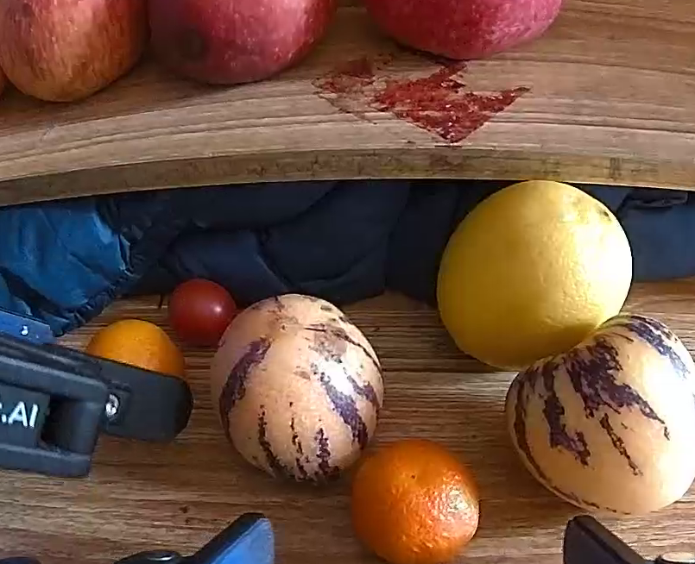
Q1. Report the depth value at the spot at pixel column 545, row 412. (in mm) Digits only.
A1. 146

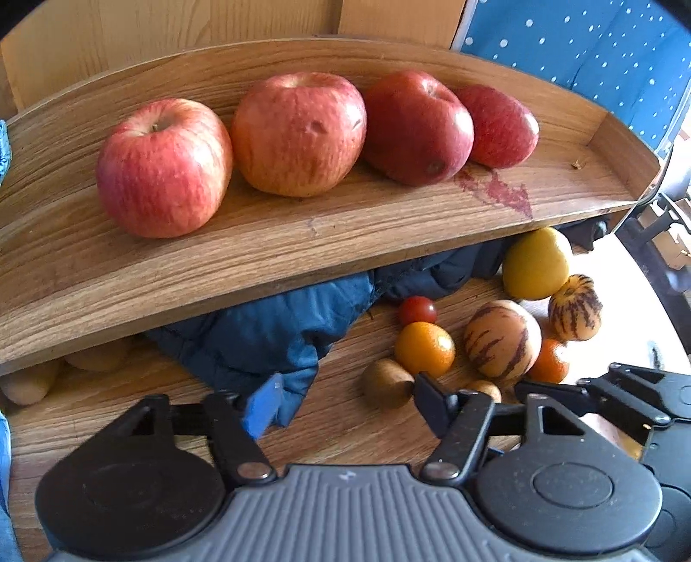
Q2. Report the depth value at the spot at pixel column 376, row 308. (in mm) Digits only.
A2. 207

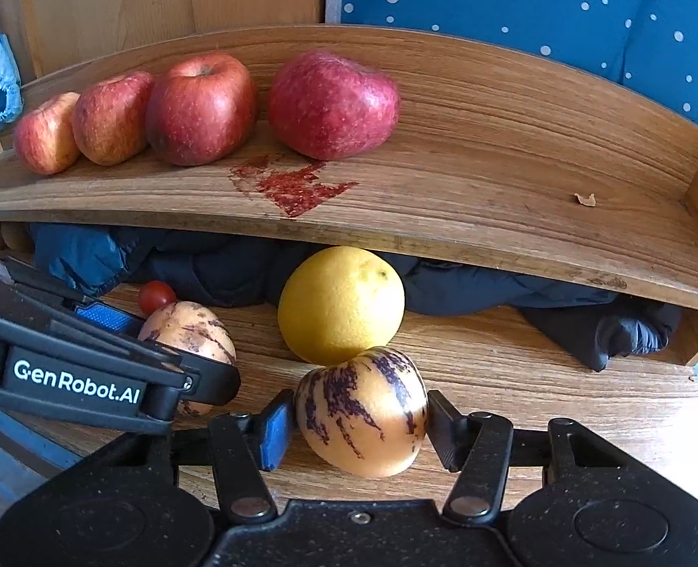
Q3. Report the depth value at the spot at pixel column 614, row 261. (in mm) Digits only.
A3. 150

